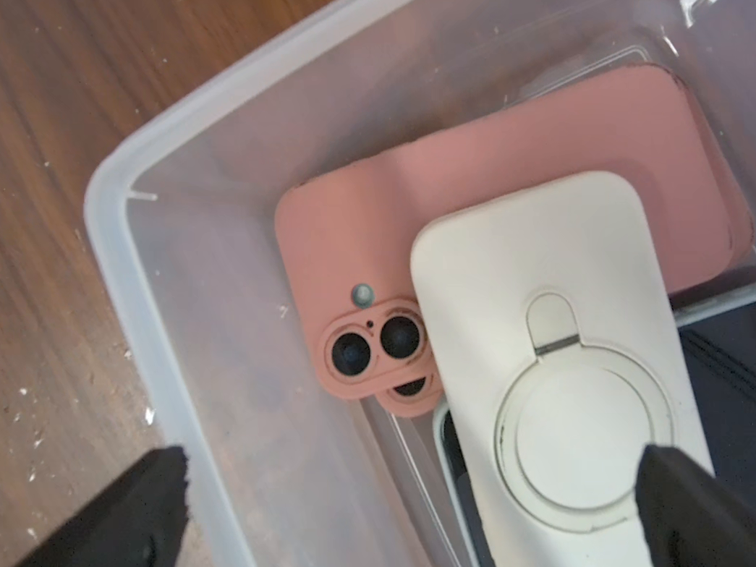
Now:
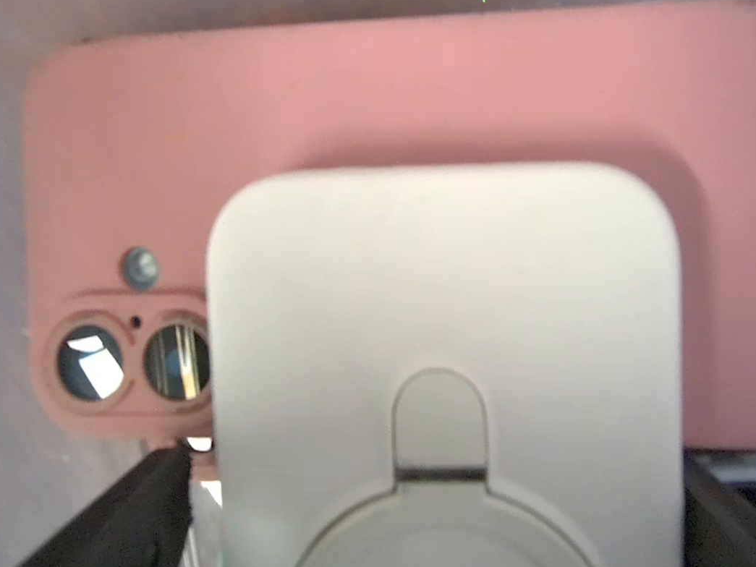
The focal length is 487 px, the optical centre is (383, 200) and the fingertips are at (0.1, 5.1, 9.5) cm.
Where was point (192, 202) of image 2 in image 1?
[381, 251]
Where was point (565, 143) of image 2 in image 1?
[569, 165]
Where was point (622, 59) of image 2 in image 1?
[582, 114]
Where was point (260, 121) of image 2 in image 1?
[409, 198]
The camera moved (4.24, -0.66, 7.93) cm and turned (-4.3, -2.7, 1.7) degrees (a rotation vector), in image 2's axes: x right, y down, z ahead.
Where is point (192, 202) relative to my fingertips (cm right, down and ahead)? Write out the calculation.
In image 1: (381, 251)
Lens distortion: small
With the camera's turn undone = (381, 251) rotated by (4.3, 2.7, -1.7) degrees = (405, 214)
Shift in x = 405 - 192 = 213 px
Pixels from centre = 405 - 383 = 22 px
Depth = (focal length × move right - pixels from centre × move ahead) / shift = (487 × 4.24 - 22 × 7.93) / 213 = (2064.88 - 174.46) / 213 = 1890.42 / 213 = 8.9 cm
Right of the camera = (x - centre x) × depth / focal length = (192 - 383) × 8.9 / 487 = -3.5 cm
Down from the camera = (y - centre y) × depth / focal length = (202 - 200) × 8.9 / 487 = 0.0 cm
Offset = (right, down, depth) - fingertips = (-3.5, 0.0, 8.9) - (0.1, 5.1, 9.5) = (-3.6, -5.1, -0.6) cm
If I closed now, would that point be between the fingertips? no
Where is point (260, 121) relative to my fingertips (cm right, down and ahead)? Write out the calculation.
In image 1: (409, 198)
Lens distortion: small
With the camera's turn undone = (409, 198) rotated by (4.3, 2.7, -1.7) degrees = (432, 160)
Shift in x = 432 - 260 = 172 px
Pixels from centre = 432 - 383 = 49 px
Depth = (focal length × move right - pixels from centre × move ahead) / shift = (487 × 4.24 - 49 × 7.93) / 172 = (2064.88 - 388.57) / 172 = 1676.31 / 172 = 9.7 cm
Right of the camera = (x - centre x) × depth / focal length = (260 - 383) × 9.7 / 487 = -2.4 cm
Down from the camera = (y - centre y) × depth / focal length = (121 - 200) × 9.7 / 487 = -1.6 cm
Offset = (right, down, depth) - fingertips = (-2.4, -1.6, 9.7) - (0.1, 5.1, 9.5) = (-2.5, -6.7, 0.2) cm
If I closed now, would that point be between the fingertips? no
